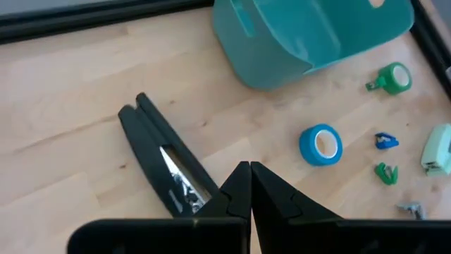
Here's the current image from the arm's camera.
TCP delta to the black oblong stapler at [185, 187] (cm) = left 5.6, down 8.8 and forward 11.4
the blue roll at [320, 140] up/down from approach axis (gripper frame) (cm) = down 8.2
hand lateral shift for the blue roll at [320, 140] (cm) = right 13.3
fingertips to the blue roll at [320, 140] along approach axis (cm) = 23.0
